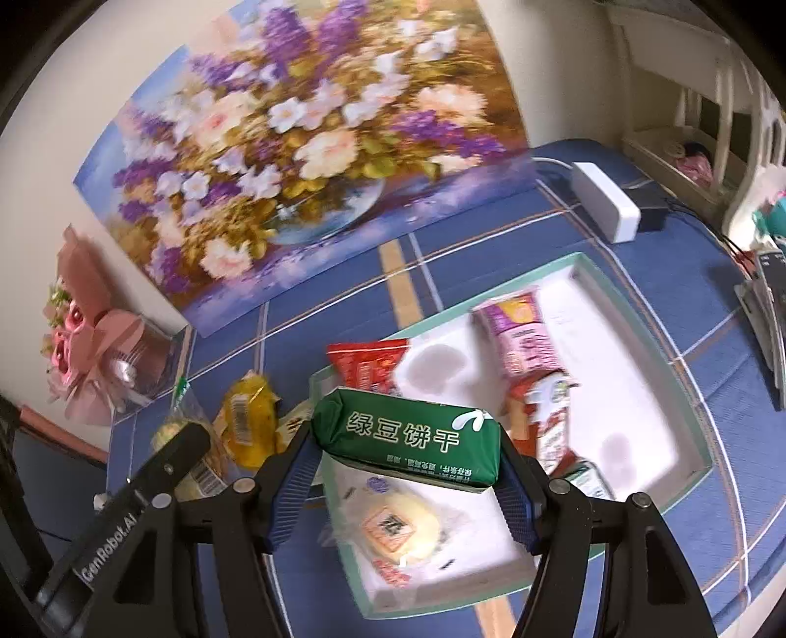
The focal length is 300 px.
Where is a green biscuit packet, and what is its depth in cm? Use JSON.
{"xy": [448, 446], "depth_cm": 9.2}
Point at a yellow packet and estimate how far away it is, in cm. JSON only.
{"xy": [249, 402], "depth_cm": 26.3}
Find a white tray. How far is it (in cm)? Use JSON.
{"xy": [634, 424], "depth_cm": 18.2}
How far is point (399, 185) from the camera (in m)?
0.333
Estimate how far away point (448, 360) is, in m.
0.273
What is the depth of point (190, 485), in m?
0.129
